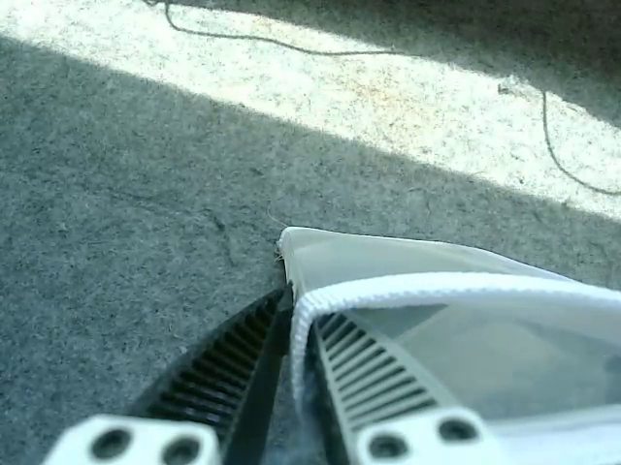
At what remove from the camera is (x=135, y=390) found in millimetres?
276

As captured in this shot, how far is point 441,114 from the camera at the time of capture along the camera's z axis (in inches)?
13.40

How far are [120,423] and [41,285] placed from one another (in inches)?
10.05

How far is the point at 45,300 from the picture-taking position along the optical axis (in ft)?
0.94

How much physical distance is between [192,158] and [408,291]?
239mm

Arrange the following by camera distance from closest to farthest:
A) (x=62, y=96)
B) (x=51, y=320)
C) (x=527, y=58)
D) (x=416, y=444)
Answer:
(x=416, y=444)
(x=51, y=320)
(x=62, y=96)
(x=527, y=58)

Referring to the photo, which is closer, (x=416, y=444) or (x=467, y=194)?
(x=416, y=444)

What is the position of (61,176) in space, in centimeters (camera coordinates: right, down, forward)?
(-17.4, -3.8, 30.7)

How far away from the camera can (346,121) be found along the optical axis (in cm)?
33.3

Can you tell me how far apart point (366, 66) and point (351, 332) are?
0.28 meters

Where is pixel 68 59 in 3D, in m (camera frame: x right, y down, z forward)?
(-0.182, -0.130, 0.330)

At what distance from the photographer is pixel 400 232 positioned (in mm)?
313

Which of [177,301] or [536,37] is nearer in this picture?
[177,301]

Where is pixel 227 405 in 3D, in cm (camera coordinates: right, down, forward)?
(-1.7, 3.5, 8.8)

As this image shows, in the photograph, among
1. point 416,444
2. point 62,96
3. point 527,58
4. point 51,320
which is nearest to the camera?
point 416,444

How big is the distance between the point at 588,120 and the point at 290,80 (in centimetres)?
23.7

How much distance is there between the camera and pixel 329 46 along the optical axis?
0.35 m

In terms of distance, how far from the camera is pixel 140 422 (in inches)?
3.07

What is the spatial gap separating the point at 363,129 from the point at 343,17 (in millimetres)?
99

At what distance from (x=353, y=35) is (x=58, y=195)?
9.91 inches

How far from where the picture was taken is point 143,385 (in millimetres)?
277

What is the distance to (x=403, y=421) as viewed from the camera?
0.245ft

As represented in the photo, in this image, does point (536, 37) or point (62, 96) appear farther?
point (536, 37)
